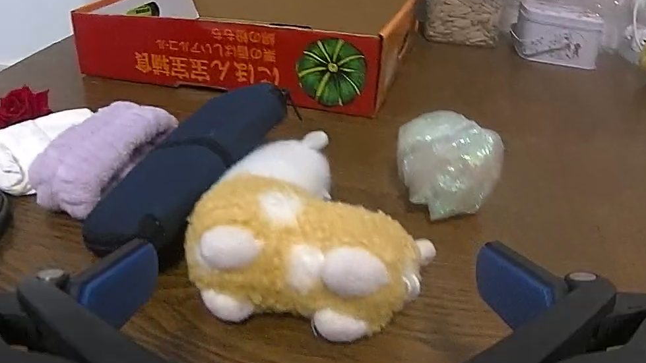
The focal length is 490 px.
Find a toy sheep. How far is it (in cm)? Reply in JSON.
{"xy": [267, 242], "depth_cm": 19.2}
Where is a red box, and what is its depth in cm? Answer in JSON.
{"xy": [333, 43], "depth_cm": 38.0}
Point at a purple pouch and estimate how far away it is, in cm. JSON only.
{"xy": [94, 153], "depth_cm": 27.1}
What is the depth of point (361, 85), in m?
0.390
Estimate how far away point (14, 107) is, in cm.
33.7
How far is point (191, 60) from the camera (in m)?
0.431
